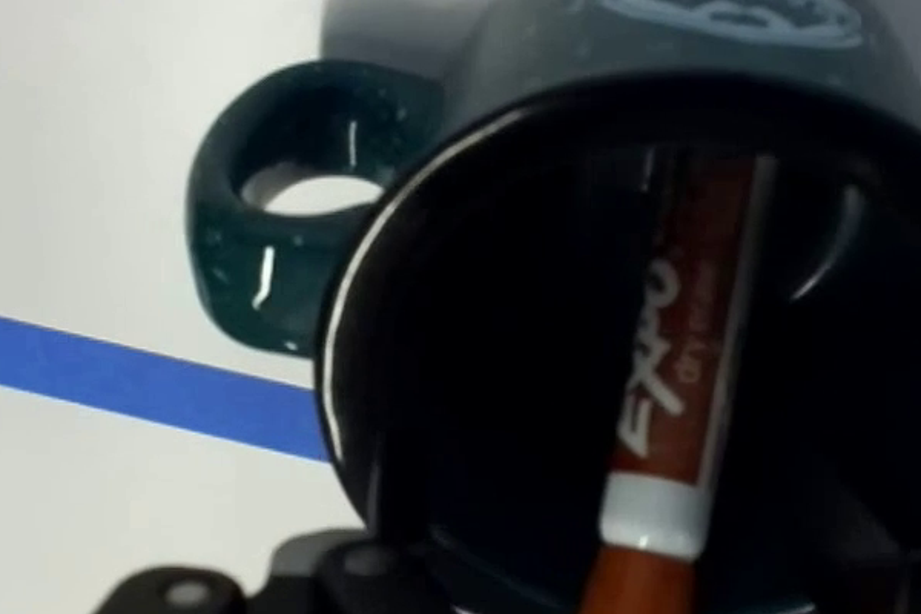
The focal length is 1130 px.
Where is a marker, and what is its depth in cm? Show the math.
Pixel: (686, 352)
Opposite edges: (616, 433), (718, 454)
Size in the image = √((718 − 616)² + (454 − 433)²) = 104 px
Physical size ≈ 1.6 cm
Depth = focal length × physical size / size in the image = 1130 × 1.6 / 104 = 17.4 cm
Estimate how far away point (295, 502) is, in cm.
31.2
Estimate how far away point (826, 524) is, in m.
0.15
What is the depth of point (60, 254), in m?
0.28
